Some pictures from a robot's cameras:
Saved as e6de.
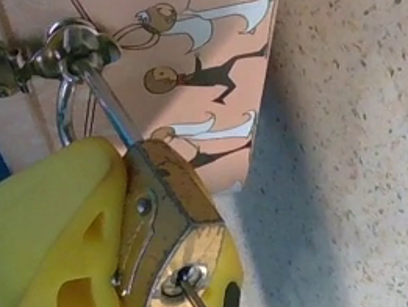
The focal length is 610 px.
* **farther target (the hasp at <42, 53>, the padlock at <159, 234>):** the hasp
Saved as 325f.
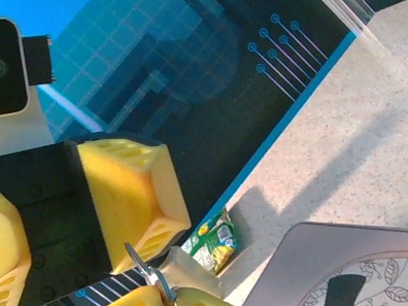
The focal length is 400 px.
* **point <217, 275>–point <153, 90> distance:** 35.4 centimeters
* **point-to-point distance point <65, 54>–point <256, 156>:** 39.8 centimeters
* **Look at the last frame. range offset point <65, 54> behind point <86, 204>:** 51.1 centimeters
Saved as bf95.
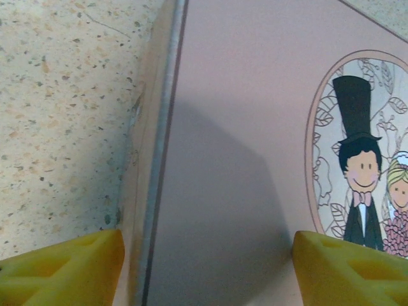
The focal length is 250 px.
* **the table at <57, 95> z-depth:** 13.8 centimeters
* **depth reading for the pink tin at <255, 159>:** 9.2 centimeters
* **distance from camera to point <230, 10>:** 9.5 centimeters
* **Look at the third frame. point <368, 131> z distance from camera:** 12.4 centimeters
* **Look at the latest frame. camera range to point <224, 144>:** 8.6 centimeters
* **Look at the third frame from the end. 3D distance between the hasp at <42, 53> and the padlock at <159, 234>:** 5.4 centimeters
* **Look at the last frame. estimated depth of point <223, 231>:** 8.3 centimeters
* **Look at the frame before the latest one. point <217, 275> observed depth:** 56.0 centimeters
